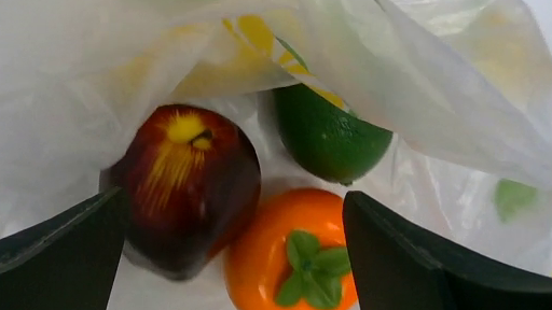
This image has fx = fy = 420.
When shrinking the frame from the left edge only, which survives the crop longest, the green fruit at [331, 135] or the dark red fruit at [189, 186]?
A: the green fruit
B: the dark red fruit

A

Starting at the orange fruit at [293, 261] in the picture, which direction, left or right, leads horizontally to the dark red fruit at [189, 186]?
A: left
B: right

A

